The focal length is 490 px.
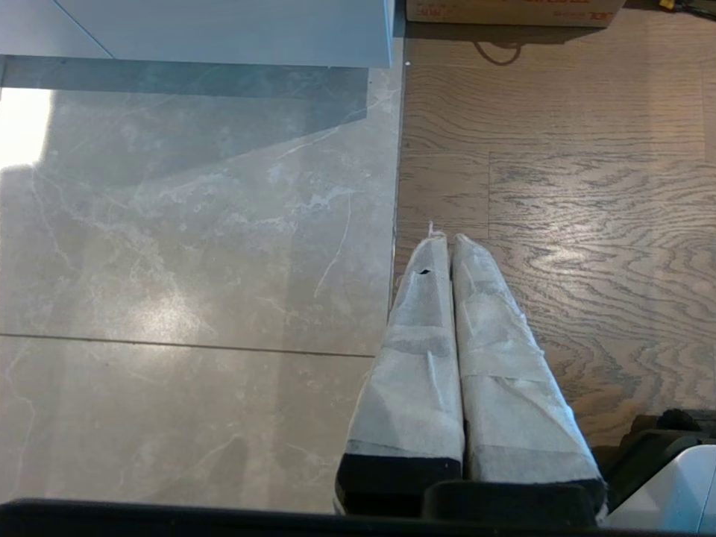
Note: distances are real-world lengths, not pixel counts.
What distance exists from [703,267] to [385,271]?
43.9 cm

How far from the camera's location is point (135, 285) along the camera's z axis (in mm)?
705

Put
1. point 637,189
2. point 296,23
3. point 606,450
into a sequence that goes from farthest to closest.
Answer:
point 637,189, point 606,450, point 296,23

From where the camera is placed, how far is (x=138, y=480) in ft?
2.166

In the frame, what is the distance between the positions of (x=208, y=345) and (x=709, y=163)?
74.9 centimetres

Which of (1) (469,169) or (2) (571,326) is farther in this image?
(1) (469,169)

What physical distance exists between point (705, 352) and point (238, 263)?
0.648 meters

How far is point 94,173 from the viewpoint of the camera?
746 millimetres

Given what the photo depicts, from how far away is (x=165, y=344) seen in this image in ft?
2.243

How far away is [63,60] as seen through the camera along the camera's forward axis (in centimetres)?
79.0

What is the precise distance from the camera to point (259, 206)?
706mm

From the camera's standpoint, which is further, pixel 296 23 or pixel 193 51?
pixel 193 51

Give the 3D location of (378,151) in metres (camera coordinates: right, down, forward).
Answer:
(0.031, -0.170, 0.705)

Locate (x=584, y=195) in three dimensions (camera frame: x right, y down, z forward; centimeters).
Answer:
(32.1, -10.4, 65.9)

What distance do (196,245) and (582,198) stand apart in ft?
1.806

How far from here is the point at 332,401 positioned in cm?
64.0

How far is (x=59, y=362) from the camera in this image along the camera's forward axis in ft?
2.321

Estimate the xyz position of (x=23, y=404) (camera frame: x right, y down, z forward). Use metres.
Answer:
(-0.463, 0.190, 0.711)

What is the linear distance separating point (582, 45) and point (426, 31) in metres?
0.235

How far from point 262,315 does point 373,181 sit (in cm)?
24.4

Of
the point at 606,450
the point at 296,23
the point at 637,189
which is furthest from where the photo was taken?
the point at 637,189

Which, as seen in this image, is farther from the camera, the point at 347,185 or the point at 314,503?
the point at 347,185

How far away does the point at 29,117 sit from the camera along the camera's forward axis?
77.9cm
